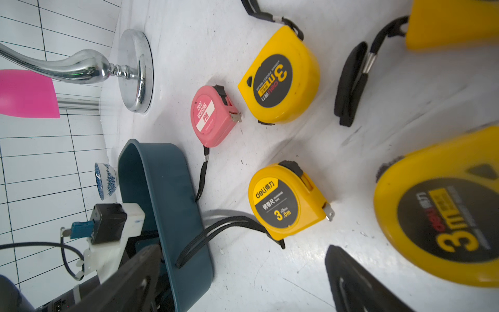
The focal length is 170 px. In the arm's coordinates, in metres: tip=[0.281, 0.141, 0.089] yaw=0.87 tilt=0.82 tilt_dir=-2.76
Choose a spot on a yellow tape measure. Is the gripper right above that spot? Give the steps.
Yellow tape measure: pixel (290, 205)
Where the gripper would land: (291, 221)
Error right in the picture: about 0.000 m
Error up in the picture: about 0.013 m
Picture right, in the arm's axes = (cos(yaw), sin(yaw)) = (cos(0.87), sin(0.87)) = (0.645, 0.764)
Picture up, in the arm's axes = (-sin(yaw), cos(yaw)) = (-0.764, 0.645)
Move = error right * picture right + error up * picture up = 0.000 * (0.645, 0.764) + 0.013 * (-0.764, 0.645) = (-0.010, 0.008) m
New position = tip + move = (0.281, 0.141) + (-0.010, 0.008) = (0.271, 0.149) m
Distance to move = sqrt((-0.010)^2 + 0.008^2) = 0.013 m
Lined up (within 0.02 m)? 0.013 < 0.02, so yes
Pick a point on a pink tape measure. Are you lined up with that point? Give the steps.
Pink tape measure: pixel (215, 116)
Where the gripper would land: (291, 221)
Error right in the picture: about -0.090 m
Error up in the picture: about 0.079 m
Picture right, in the arm's axes = (cos(yaw), sin(yaw)) = (cos(0.87), sin(0.87)) = (0.645, 0.764)
Picture up, in the arm's axes = (-sin(yaw), cos(yaw)) = (-0.764, 0.645)
Move = error right * picture right + error up * picture up = -0.090 * (0.645, 0.764) + 0.079 * (-0.764, 0.645) = (-0.118, -0.018) m
New position = tip + move = (0.281, 0.141) + (-0.118, -0.018) = (0.163, 0.123) m
Distance to move = sqrt((-0.118)^2 + (-0.018)^2) = 0.119 m
Lined up (within 0.02 m)? 0.119 >= 0.02, so no
